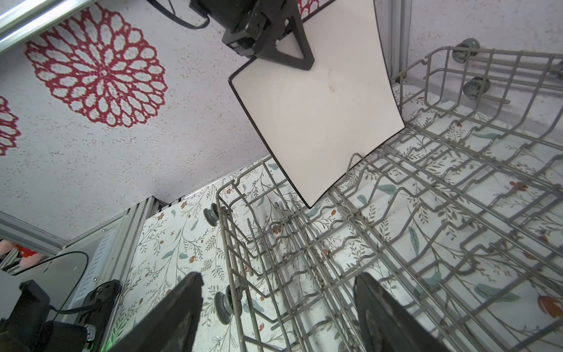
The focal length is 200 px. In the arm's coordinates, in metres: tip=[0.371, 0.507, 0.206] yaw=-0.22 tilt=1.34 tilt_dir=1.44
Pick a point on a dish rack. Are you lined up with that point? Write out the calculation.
Dish rack: pixel (440, 214)
Going straight down, the gripper lands: below the picture
Gap right in the picture ~ 0.161 m
Gap up in the picture ~ 0.116 m
Picture right, in the arm's axes = (cos(yaw), sin(yaw)) = (cos(-0.22), sin(-0.22)) = (0.976, -0.218)
Picture up, in the arm's axes = (-sin(yaw), cos(yaw)) = (0.218, 0.976)
Move = gap right * picture right + gap up * picture up = 0.161 * (0.976, -0.218) + 0.116 * (0.218, 0.976) = (0.182, 0.078) m
Goal = tip + move = (0.371, 0.507) + (0.182, 0.078) = (0.553, 0.585) m
Length of the move = sqrt(0.182**2 + 0.078**2) = 0.198 m
Lined up (within 0.02 m)? 0.198 >= 0.02, so no
